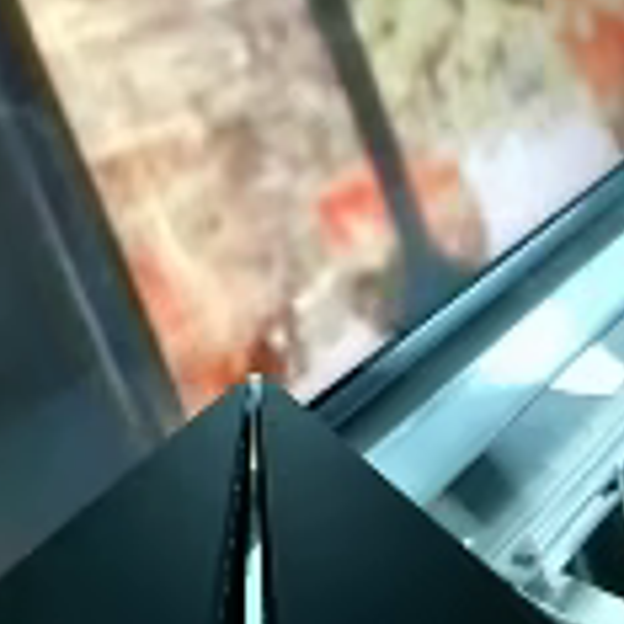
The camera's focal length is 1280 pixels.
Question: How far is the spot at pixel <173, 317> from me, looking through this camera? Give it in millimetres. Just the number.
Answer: 506

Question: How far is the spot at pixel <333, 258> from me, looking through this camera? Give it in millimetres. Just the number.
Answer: 578

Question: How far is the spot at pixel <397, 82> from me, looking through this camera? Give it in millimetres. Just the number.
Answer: 613

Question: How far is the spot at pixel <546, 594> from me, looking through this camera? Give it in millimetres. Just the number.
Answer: 606

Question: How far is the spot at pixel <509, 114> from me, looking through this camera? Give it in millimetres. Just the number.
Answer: 685

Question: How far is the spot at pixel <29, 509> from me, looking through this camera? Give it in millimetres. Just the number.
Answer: 453

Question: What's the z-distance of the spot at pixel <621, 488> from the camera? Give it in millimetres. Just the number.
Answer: 702

